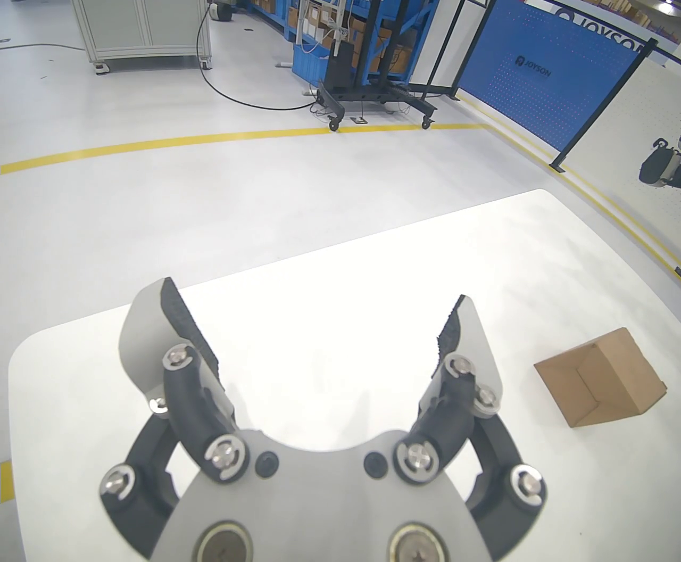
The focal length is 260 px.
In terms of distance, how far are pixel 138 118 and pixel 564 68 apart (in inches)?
140.41

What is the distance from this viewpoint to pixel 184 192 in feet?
4.05

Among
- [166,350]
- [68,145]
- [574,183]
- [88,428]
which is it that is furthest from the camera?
[574,183]

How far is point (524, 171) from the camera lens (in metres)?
2.22

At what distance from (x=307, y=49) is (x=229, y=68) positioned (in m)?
0.80

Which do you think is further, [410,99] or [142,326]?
[410,99]

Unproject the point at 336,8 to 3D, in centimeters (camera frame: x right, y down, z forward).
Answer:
(8.7, -213.8, 182.1)

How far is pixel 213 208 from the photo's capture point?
121.2 cm

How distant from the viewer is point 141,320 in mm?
84

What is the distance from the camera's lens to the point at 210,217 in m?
1.17

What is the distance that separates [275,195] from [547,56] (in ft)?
9.89

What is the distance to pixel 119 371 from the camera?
20.1 cm

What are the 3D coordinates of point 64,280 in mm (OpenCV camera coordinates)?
(-945, -19, 863)

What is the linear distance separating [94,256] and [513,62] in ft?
12.69

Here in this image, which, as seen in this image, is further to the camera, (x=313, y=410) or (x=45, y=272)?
(x=45, y=272)

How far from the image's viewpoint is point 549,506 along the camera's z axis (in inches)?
8.73

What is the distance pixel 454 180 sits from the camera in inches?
71.59

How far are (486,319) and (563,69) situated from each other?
3324 millimetres

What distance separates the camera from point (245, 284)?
277 millimetres

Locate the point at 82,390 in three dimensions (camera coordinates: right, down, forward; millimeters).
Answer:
(-190, 82, 186)

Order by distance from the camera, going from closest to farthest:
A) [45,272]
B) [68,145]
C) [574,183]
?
1. [45,272]
2. [68,145]
3. [574,183]

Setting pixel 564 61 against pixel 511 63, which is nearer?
pixel 564 61

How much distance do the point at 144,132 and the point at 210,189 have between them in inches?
27.94
